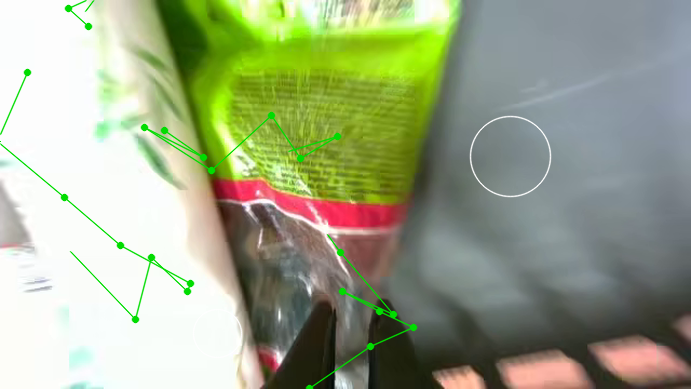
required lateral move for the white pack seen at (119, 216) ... left
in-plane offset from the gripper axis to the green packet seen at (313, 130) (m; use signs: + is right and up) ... [-0.009, 0.042]
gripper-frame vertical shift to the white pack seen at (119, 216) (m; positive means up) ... 0.019
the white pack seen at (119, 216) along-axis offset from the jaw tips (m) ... 0.023
